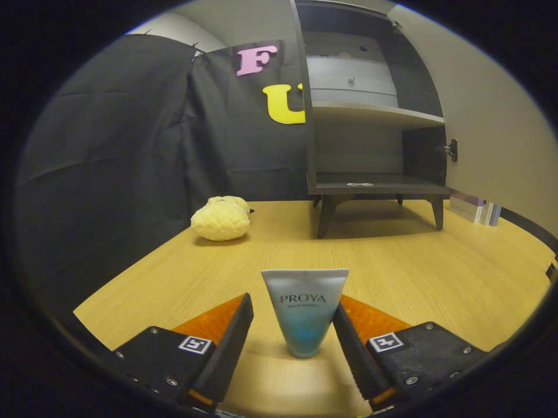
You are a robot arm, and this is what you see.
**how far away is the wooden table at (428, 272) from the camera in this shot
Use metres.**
~0.224 m

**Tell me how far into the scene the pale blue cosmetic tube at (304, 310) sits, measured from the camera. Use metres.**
~0.104 m

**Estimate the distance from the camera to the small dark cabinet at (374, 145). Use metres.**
~0.525 m

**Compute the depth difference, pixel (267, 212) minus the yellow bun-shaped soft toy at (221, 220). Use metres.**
~0.239 m

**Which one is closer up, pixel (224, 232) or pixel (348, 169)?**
pixel (224, 232)

